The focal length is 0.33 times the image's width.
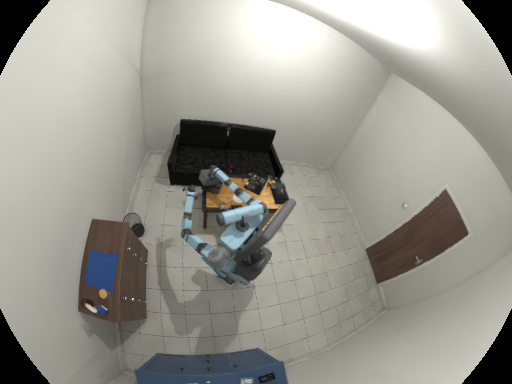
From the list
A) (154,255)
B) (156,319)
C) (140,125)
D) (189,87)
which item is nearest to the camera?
(156,319)

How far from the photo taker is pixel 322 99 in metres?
2.524

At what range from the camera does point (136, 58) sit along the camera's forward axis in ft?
4.405

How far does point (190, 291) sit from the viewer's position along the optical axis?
5.565 feet

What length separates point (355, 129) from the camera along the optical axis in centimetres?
313.4

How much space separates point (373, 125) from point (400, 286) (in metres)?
3.111

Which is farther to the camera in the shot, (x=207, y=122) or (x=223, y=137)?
(x=223, y=137)

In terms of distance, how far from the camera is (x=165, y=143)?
2.734 meters

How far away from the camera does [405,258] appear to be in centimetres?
191.5

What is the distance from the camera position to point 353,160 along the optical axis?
3278mm

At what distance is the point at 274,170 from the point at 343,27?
2.540 metres

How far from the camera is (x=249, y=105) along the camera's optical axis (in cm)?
249.1

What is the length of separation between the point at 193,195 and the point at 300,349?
2330 mm

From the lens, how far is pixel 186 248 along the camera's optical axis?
2024 millimetres

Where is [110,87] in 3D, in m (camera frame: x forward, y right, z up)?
(1.058, -1.522, 1.093)

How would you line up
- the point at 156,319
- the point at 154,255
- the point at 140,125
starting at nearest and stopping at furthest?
the point at 156,319 → the point at 154,255 → the point at 140,125

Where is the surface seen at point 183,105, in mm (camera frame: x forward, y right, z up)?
(2257, -1139, 1359)

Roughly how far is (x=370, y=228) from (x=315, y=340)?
2283mm

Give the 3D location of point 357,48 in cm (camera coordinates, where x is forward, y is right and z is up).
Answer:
(169.9, 166.1, 234.8)

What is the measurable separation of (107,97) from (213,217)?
2.122 m

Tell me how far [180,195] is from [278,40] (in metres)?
2.750

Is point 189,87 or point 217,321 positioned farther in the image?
point 189,87
